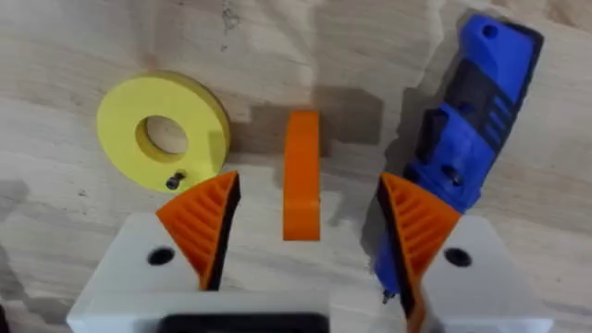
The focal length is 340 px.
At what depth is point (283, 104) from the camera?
235mm

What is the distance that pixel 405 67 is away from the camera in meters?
0.220

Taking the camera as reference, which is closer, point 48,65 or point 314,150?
point 314,150

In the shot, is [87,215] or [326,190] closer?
[326,190]

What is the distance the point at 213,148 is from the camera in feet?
0.777

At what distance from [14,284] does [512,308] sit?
1.422 ft

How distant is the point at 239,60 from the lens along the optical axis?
0.222m

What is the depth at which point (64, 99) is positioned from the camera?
0.784ft

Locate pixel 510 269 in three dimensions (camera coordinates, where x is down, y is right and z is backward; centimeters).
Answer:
(3.3, 6.4, -10.3)

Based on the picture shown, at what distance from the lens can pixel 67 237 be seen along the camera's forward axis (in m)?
0.305

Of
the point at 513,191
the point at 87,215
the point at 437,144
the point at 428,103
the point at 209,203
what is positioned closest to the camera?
the point at 209,203

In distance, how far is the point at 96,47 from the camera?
22.1 centimetres

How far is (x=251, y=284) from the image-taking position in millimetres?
327

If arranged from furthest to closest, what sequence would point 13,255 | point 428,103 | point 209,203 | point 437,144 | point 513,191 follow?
point 13,255 > point 513,191 > point 428,103 > point 437,144 > point 209,203

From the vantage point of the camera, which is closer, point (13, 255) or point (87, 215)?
point (87, 215)

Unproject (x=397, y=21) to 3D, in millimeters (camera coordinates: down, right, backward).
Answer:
(-86, 59, -207)

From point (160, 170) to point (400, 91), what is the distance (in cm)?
17.9

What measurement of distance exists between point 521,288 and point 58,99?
28.6 cm

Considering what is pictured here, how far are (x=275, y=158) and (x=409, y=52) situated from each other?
119 millimetres

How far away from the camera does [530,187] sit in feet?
0.858

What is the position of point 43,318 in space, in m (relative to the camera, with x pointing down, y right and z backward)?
(0.171, -0.278, -0.367)

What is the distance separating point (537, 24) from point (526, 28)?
0.038 meters

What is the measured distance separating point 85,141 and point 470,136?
0.269 metres
